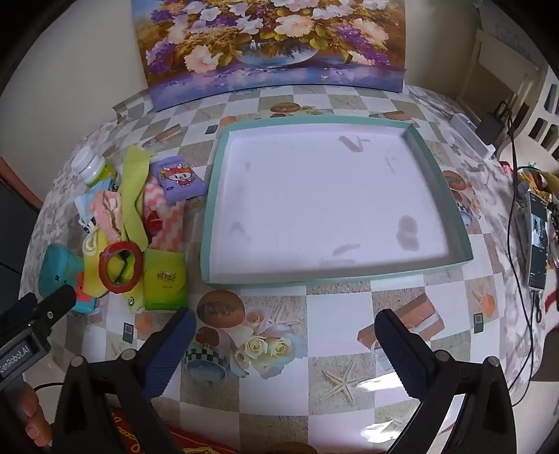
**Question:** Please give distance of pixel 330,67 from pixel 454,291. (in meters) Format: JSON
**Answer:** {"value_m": 0.456}

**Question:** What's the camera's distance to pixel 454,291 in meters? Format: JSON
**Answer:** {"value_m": 0.188}

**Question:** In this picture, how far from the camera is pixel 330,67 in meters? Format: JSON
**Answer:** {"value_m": 0.323}

